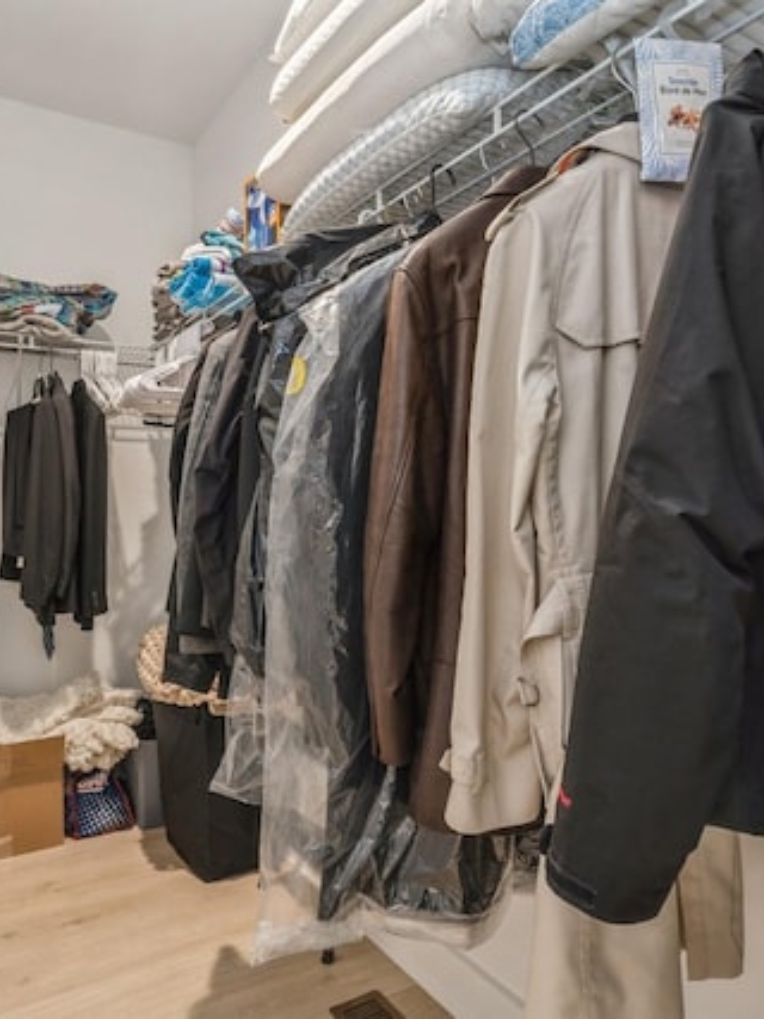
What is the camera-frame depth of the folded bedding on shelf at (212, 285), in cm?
212.9
